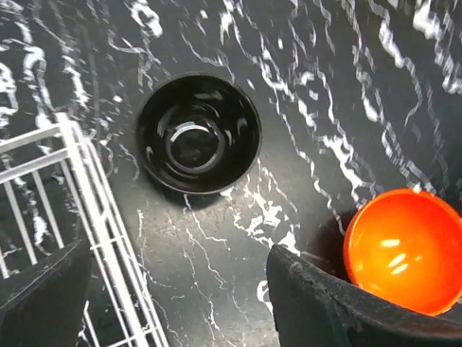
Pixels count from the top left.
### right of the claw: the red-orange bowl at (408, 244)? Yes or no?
Yes.

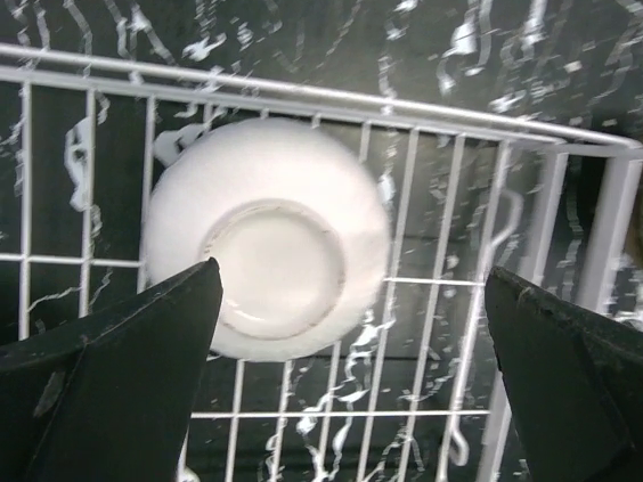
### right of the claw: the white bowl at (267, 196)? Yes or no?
No.

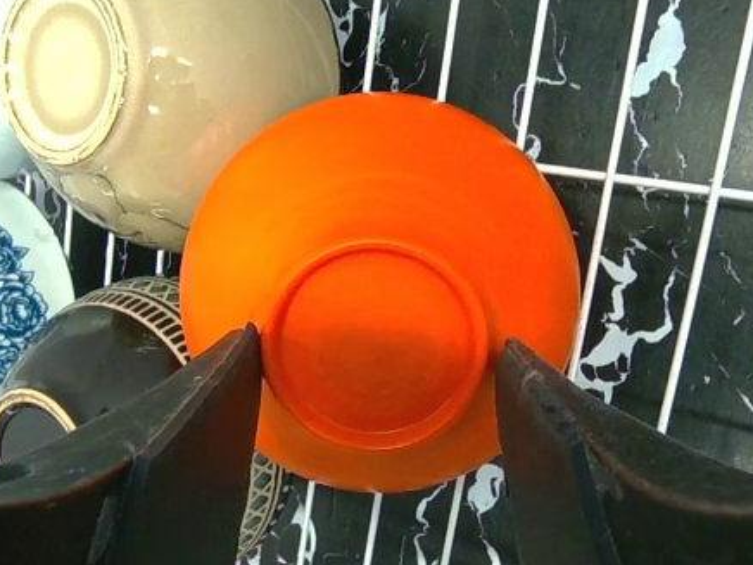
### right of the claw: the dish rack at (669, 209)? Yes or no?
Yes.

